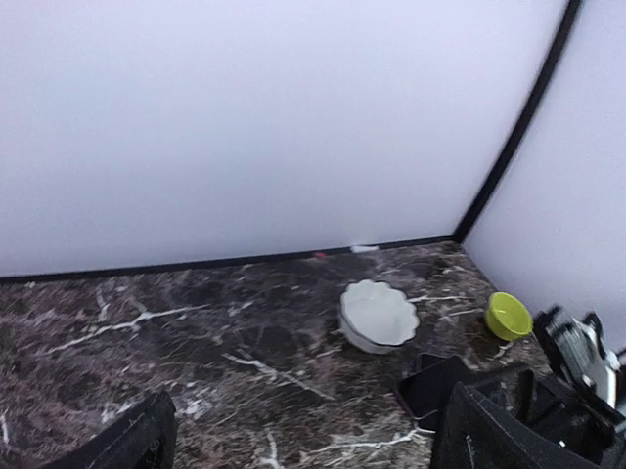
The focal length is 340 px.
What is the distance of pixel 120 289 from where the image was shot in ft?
1.555

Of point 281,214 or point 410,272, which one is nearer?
point 281,214

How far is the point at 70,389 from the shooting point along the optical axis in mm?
330

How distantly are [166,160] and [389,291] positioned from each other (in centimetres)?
42.3

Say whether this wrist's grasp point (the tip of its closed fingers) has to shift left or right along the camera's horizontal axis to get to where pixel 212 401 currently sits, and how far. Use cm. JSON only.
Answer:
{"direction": "left", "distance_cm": 12.2}

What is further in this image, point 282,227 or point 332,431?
point 282,227

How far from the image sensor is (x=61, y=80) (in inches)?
11.99

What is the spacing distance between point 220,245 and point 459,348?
478mm

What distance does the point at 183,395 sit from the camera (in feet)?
1.253

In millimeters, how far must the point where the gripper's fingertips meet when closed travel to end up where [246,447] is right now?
338

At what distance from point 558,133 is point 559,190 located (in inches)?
5.29

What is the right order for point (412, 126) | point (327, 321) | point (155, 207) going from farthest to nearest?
point (412, 126)
point (327, 321)
point (155, 207)

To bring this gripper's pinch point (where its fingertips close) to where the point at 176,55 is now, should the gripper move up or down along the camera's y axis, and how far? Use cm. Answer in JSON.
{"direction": "up", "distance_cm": 27.7}

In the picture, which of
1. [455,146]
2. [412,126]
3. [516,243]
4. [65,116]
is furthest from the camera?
[516,243]

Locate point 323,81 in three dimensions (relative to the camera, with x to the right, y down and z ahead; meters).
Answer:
(0.027, -0.226, 0.456)

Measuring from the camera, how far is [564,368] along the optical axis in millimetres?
167

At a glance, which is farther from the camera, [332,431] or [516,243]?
[516,243]

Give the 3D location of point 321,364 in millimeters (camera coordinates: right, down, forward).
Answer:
(24, 191, 473)

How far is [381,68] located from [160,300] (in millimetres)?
502

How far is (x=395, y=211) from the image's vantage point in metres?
0.718

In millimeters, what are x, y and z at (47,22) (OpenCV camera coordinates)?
(-298, -246, 252)

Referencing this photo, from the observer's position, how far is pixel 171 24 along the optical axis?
1.066ft

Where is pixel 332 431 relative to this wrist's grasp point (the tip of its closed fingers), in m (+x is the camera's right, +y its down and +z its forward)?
(0.033, 0.206, 0.301)

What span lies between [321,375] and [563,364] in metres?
0.348

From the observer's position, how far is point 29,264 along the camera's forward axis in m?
0.434

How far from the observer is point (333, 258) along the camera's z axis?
26.08 inches

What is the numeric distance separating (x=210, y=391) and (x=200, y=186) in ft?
0.975
